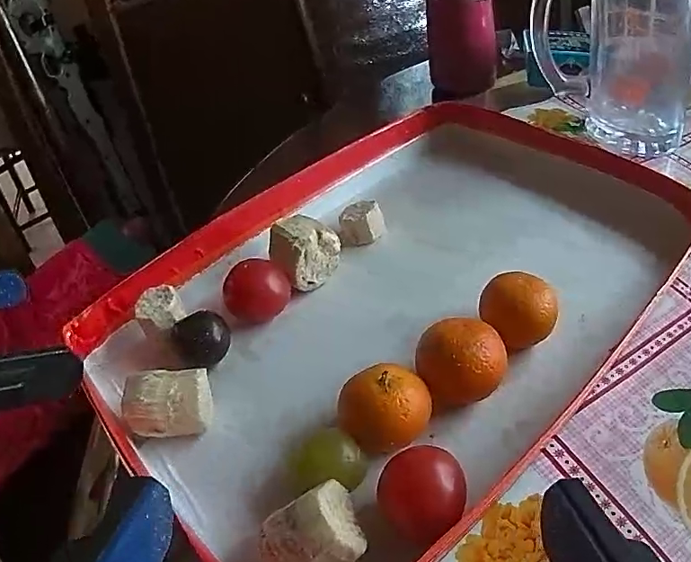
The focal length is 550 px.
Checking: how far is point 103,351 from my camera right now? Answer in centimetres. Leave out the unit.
26.9
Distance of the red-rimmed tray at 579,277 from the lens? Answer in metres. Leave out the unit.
0.267
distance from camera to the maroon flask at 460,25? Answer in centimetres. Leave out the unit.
49.9
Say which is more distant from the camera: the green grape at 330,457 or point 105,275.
point 105,275
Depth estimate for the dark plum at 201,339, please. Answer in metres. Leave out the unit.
0.244
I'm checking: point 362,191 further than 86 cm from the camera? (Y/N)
N
